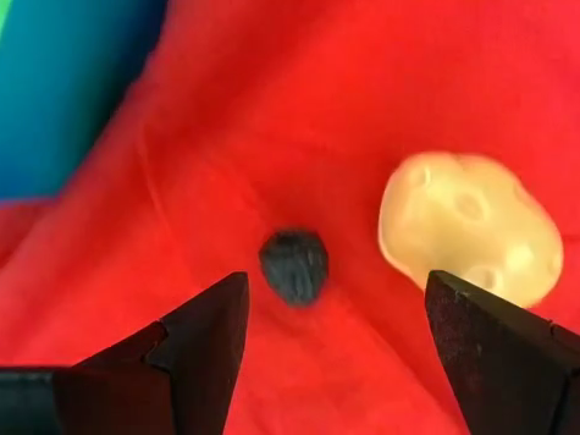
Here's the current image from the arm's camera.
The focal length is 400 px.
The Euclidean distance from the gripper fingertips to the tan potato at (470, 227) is 0.046 metres.
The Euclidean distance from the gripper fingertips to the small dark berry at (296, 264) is 0.030 metres.
